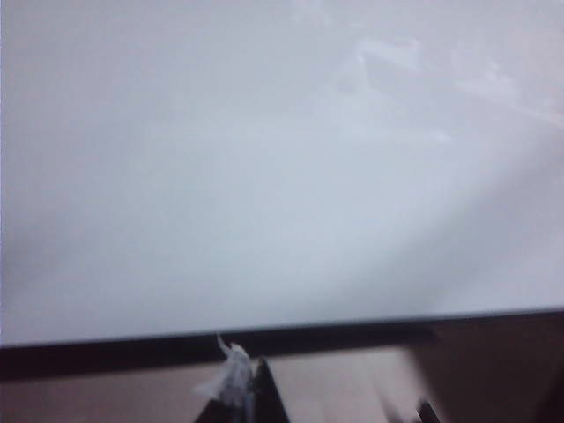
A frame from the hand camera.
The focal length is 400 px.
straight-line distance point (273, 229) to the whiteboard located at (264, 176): 57 millimetres
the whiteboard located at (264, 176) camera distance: 340 millimetres
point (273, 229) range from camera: 372 millimetres
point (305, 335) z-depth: 465 millimetres
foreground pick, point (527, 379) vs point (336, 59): point (336, 59)
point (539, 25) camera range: 337 millimetres
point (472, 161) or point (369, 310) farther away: point (369, 310)
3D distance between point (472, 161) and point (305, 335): 261 millimetres
